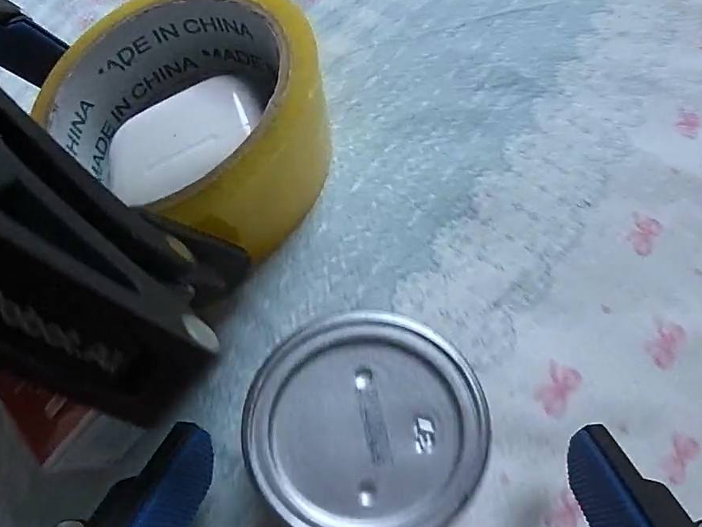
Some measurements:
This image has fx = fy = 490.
The yellow tape roll should sit in the middle of the final image. Adding canvas is not allowed, only trimming: which side, left or right?
Answer:
Right.
If the robot shifts sideways to the camera's right, does it go toward or away from the yellow tape roll?
Answer:
Away from.
